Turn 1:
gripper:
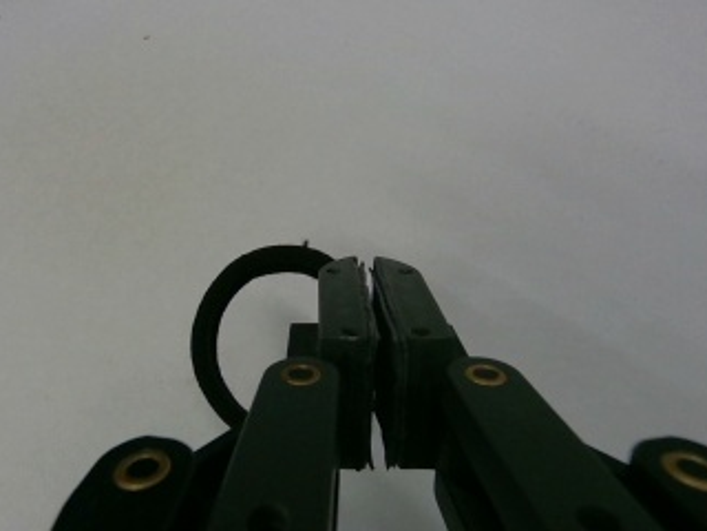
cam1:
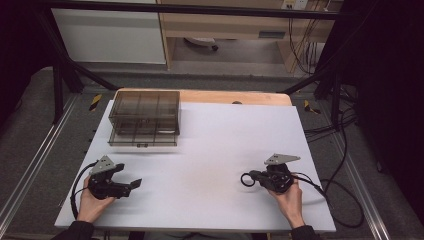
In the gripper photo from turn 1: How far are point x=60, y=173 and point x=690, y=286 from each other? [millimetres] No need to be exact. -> approx. 231 millimeters
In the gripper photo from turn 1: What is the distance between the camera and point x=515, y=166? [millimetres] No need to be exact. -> approx. 172 millimeters
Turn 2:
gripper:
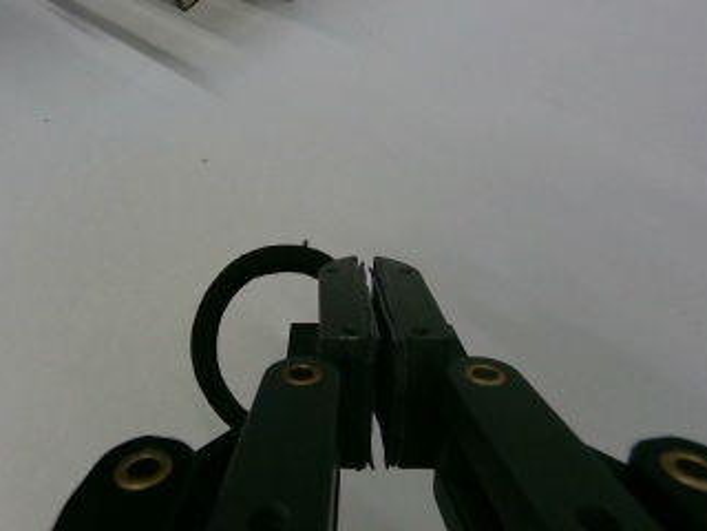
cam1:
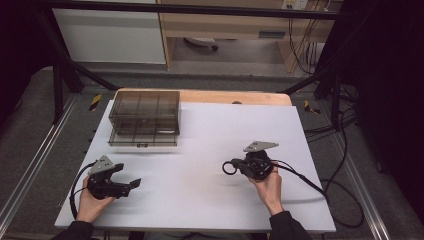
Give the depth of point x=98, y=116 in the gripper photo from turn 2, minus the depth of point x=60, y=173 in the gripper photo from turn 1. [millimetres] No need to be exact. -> 58 millimeters
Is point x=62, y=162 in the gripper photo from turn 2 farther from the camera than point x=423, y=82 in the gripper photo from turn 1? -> yes
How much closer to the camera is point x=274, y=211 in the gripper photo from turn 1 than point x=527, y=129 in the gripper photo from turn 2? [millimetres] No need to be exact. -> 47 millimeters
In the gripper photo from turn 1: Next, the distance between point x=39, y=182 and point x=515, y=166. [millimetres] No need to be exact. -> approx. 190 millimeters
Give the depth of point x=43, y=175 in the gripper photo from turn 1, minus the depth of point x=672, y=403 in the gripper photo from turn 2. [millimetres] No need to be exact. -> 39 millimeters
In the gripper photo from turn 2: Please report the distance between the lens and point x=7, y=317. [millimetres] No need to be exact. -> approx. 191 millimeters
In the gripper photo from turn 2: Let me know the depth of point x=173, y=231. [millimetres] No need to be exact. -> approx. 207 millimeters
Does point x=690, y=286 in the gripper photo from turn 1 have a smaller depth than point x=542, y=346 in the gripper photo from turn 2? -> yes
